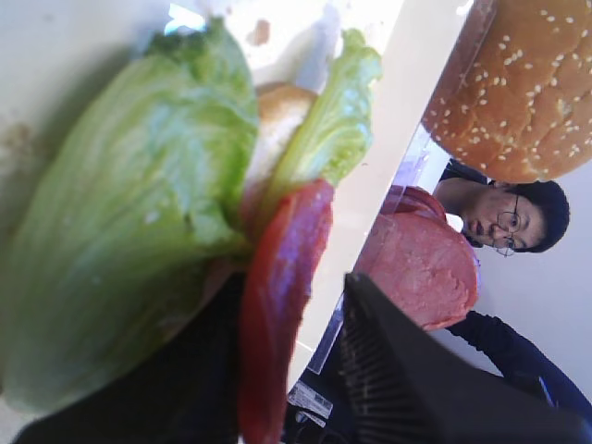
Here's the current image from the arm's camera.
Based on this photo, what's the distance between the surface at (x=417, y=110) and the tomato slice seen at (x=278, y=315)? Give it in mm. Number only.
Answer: 126
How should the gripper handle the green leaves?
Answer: Hold them lightly so they don't tear or get crushed.
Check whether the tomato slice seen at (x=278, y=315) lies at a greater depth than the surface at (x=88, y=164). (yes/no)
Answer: yes
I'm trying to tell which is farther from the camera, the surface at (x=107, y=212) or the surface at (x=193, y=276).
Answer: surface at (x=193, y=276)
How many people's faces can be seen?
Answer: One.
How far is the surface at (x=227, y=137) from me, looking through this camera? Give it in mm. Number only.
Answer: 85
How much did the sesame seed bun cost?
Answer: Can't tell from the photo.
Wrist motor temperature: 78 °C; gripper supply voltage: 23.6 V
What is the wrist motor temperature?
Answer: The wrist motor temperature is 78 °C.
